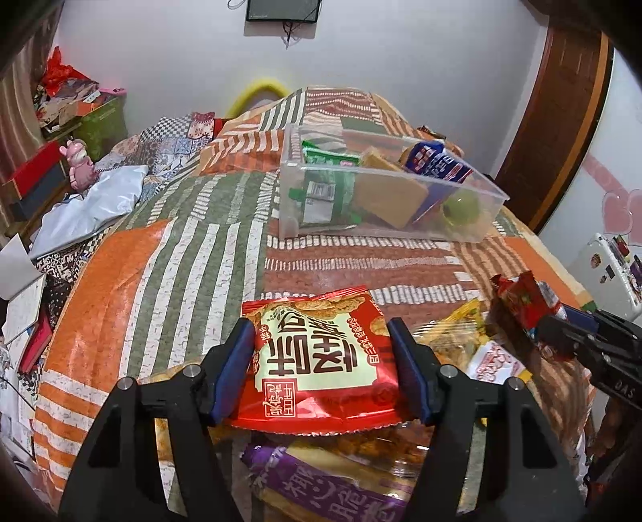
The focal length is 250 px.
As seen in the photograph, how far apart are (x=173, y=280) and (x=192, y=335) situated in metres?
0.06

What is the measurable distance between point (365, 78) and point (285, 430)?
5.692 feet

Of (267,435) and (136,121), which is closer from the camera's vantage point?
(267,435)

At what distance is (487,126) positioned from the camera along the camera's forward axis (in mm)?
1565

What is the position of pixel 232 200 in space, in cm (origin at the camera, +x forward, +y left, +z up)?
(26.3, 10.2, 6.7)

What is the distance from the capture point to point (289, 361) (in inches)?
3.77

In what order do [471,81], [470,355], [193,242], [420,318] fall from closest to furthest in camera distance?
[470,355], [420,318], [193,242], [471,81]

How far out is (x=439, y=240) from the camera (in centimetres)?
26.2

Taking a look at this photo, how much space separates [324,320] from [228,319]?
8.6cm

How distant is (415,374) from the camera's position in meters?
0.07

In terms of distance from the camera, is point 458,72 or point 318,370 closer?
point 318,370

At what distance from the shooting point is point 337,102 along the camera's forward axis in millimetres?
545

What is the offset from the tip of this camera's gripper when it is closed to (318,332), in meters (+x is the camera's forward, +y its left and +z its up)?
(-0.024, 0.001, 0.003)

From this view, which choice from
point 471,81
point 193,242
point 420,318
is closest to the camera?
point 420,318

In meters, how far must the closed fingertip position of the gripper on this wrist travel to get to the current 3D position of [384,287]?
0.08

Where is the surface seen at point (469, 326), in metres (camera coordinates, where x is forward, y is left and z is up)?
(0.153, -0.108, -0.049)

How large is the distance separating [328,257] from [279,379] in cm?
13.7

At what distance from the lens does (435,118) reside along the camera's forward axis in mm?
1518

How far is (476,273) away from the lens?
0.23 meters

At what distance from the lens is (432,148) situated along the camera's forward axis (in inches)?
9.71

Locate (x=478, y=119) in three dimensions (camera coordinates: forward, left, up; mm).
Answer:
(1518, -1313, 1174)

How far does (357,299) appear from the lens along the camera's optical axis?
0.470 feet

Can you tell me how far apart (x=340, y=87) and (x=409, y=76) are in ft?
3.55

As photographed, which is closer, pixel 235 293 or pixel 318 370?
pixel 318 370

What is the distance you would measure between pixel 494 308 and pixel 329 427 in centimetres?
19.7

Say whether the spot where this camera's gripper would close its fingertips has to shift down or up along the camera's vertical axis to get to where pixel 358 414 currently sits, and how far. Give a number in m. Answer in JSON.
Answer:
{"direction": "down", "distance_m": 0.025}

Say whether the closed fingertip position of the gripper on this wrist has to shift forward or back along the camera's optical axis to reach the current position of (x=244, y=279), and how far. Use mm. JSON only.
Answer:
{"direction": "forward", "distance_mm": 62}
